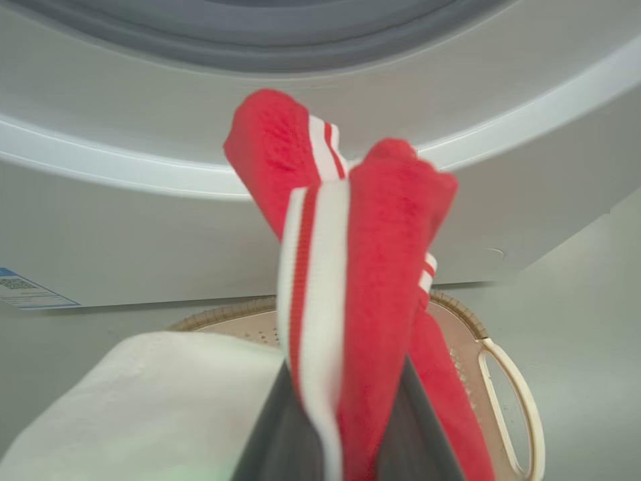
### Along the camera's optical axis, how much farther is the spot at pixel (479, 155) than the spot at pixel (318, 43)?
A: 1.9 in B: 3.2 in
A

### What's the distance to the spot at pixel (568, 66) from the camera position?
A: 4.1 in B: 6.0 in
B

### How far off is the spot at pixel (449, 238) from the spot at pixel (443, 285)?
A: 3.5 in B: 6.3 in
B

